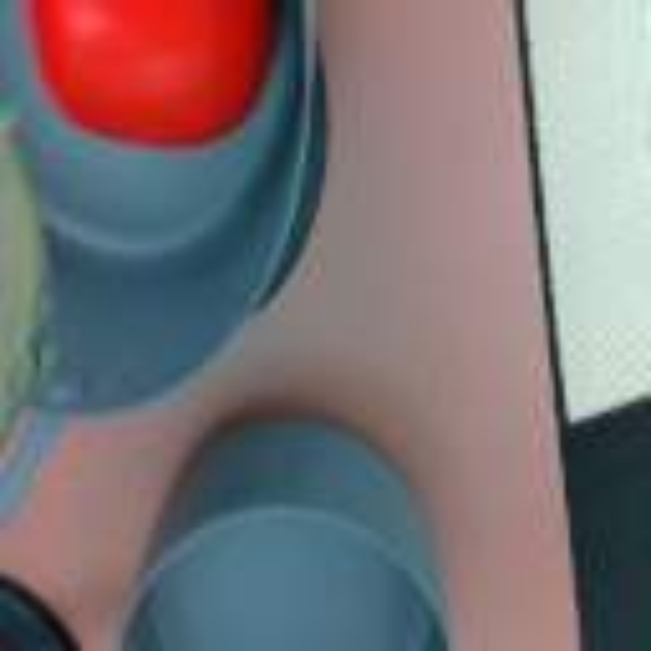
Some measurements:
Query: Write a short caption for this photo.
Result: Blue-grey containers and a glossy red object on a pinkish surface.
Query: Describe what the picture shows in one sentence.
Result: A close, slightly blurry view shows a smooth red object inside a blue-grey container, with another round blue-grey container below it on a pinkish surface, and pale ribbed and dark areas at the right.
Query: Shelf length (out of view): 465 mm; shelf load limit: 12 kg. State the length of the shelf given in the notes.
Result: 465 mm
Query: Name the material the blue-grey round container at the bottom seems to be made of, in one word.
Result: Plastic
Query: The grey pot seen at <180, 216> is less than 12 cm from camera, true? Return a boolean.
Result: false
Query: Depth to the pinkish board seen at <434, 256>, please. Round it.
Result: 26 cm
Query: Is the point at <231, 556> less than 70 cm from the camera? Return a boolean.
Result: true
